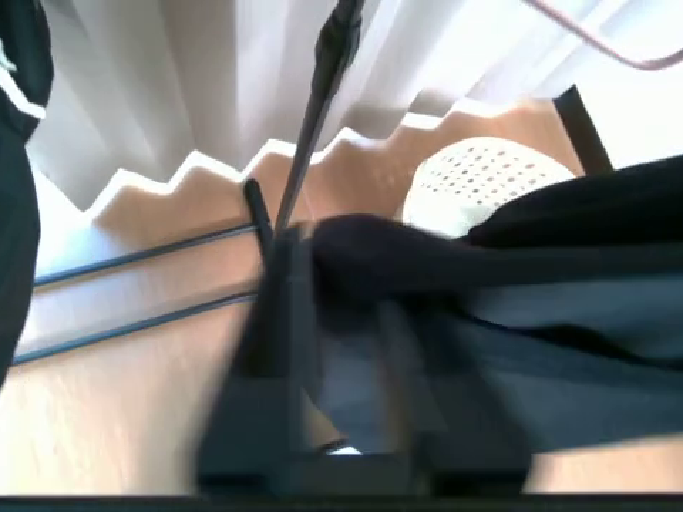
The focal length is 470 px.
As seen in the photo, which lies farther from the camera: the spot at <490, 97> or the spot at <117, 98>?
The spot at <490, 97>
Which would the camera see as farther away: the spot at <152, 144> or the spot at <396, 123>?
The spot at <396, 123>
What's the camera's distance to the spot at <514, 164>? A rough figure will do.
102cm
closer to camera: the spot at <367, 134> or the spot at <93, 259>?
The spot at <93, 259>
